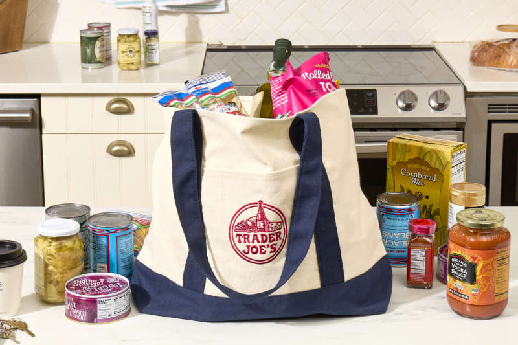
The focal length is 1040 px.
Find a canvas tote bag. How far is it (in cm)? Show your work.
Location: (261, 219)
Edge pixels: (152, 225), (375, 215)
Apparent size = √((375 - 152)² + (225 - 215)²) = 223 px
Actual size ≈ 34.5 cm
Distance = focal length · actual size / apparent size = 1040 · 34.5 / 223 = 160.9 cm
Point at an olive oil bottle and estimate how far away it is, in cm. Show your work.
Location: (274, 72)
Edge pixels: (262, 118), (285, 38)
Apparent size = √((285 - 262)² + (118 - 38)²) = 83 px
Actual size ≈ 14.2 cm
Distance = focal length · actual size / apparent size = 1040 · 14.2 / 83 = 177.9 cm
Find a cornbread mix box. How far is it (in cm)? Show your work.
Location: (427, 174)
Edge pixels: (410, 134), (447, 239)
Apparent size = √((447 - 410)² + (239 - 134)²) = 111 px
Actual size ≈ 19.7 cm
Distance = focal length · actual size / apparent size = 1040 · 19.7 / 111 = 184.6 cm
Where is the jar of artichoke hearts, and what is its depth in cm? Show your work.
Location: (56, 257)
Edge pixels: (49, 302), (63, 219)
Apparent size = √((63 - 49)² + (302 - 219)²) = 84 px
Actual size ≈ 13.6 cm
Distance = focal length · actual size / apparent size = 1040 · 13.6 / 84 = 168.4 cm
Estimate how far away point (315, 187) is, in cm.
158.9
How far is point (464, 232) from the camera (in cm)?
160.4
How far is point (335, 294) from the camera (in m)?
1.645
